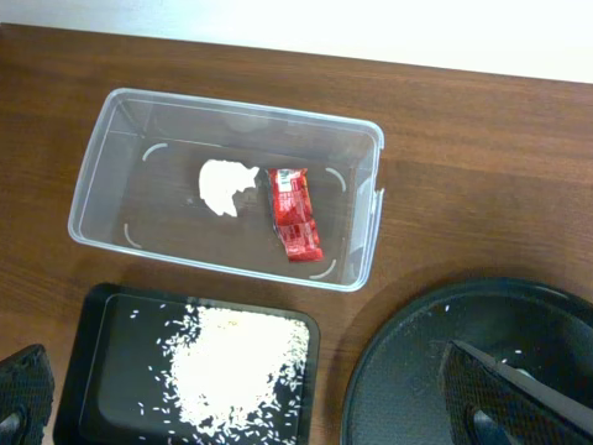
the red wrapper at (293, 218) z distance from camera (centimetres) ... 49.9
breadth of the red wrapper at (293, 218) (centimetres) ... 4.8
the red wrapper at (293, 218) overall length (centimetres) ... 11.8
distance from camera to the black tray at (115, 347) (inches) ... 18.9
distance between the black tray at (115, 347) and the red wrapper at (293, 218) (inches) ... 10.5
